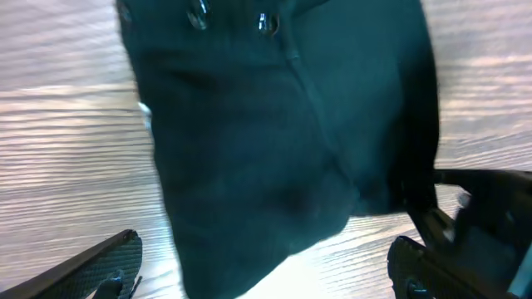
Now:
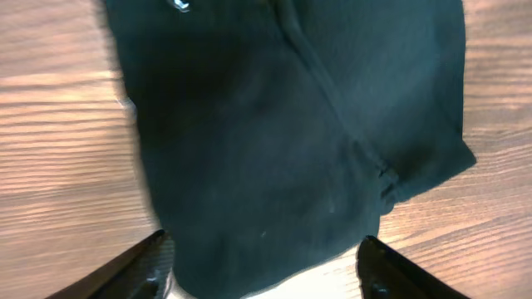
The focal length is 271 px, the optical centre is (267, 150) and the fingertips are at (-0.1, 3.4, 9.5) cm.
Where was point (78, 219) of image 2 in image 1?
[87, 210]
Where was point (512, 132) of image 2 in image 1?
[471, 141]
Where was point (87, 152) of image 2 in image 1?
[95, 152]
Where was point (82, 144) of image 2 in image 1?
[91, 146]
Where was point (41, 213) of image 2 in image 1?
[54, 204]
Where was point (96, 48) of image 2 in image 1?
[104, 64]
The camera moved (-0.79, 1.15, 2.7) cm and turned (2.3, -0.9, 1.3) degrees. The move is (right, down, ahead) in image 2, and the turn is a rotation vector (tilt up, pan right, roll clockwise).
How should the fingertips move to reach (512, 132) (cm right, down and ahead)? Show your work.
Same point in image 1: (471, 141)
Lens distortion: small
Corrected for the turn = (471, 141) rotated by (-2.3, 0.9, -1.3) degrees = (477, 147)
Shift in x = 477 − 512 = -35 px
Pixels from centre = 477 − 267 = 210 px
Depth = (focal length × move right − pixels from centre × move ahead) / shift = (271 × (-0.79) − 210 × 2.7) / (-35) = (-214.09 − 567) / (-35) = -781.09 / (-35) = 22.3 cm
Right of the camera ≈ 20.5 cm
Down from the camera ≈ -1.5 cm
Offset = (right, down, depth) − fingertips = (20.5, -1.5, 22.3) − (-0.1, 3.4, 9.5) = (20.6, -4.9, 12.8) cm
Is that point where the fingertips would close? no
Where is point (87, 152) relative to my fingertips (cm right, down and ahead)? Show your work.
Same point in image 1: (95, 152)
Lens distortion: small
Corrected for the turn = (95, 152) rotated by (-2.3, 0.9, -1.3) degrees = (101, 167)
Shift in y = 167 − 152 = 15 px
Pixels from centre = 167 − 150 = 17 px
Depth = (focal length × move down − pixels from centre × move ahead) / shift = (271 × 1.15 − 17 × 2.7) / 15 = (311.65 − 45.9) / 15 = 265.75 / 15 = 17.7 cm
Right of the camera = (x − centre x) × depth / focal length = (87 − 267) × 17.7 / 271 = -11.8 cm
Down from the camera = (y − centre y) × depth / focal length = (152 − 150) × 17.7 / 271 = 0.1 cm
Offset = (right, down, depth) − fingertips = (-11.8, 0.1, 17.7) − (-0.1, 3.4, 9.5) = (-11.7, -3.3, 8.2) cm
Is that point where the fingertips would close? no
